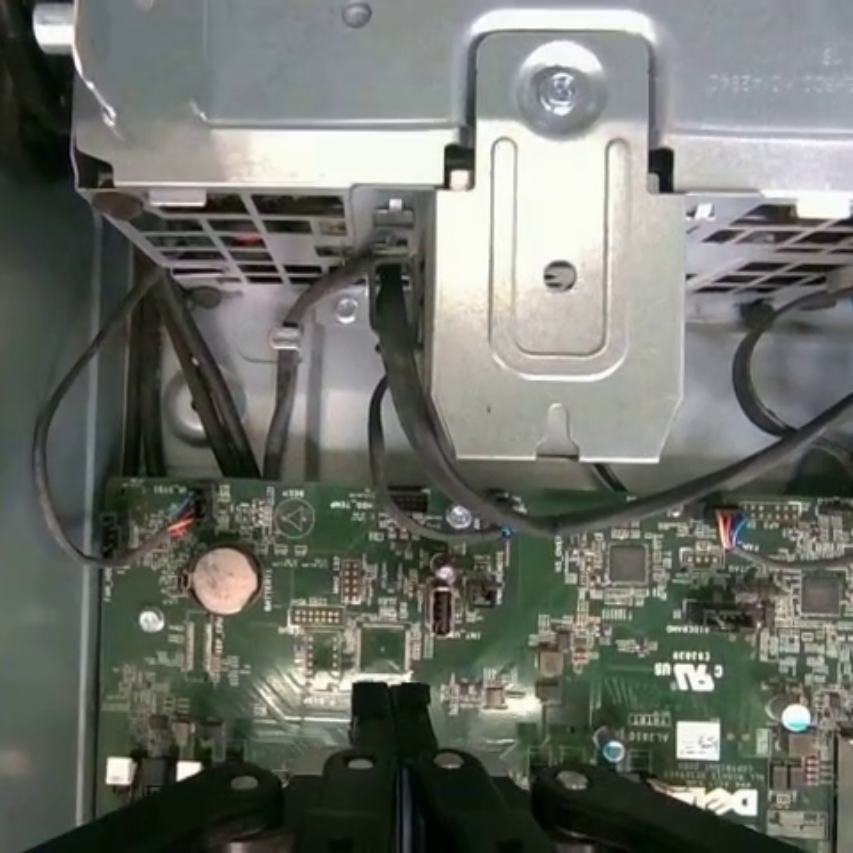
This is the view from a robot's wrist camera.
I'm curious how wide the coin battery at (223, 576) is. Answer: approx. 21 millimeters
